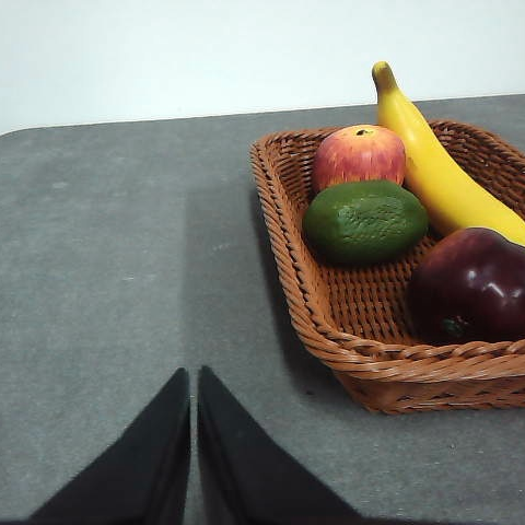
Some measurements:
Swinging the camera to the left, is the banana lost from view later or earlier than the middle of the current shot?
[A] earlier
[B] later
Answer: A
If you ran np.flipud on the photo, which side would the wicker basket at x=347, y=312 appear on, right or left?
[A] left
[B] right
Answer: B
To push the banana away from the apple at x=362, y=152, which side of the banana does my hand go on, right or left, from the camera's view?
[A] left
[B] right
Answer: A
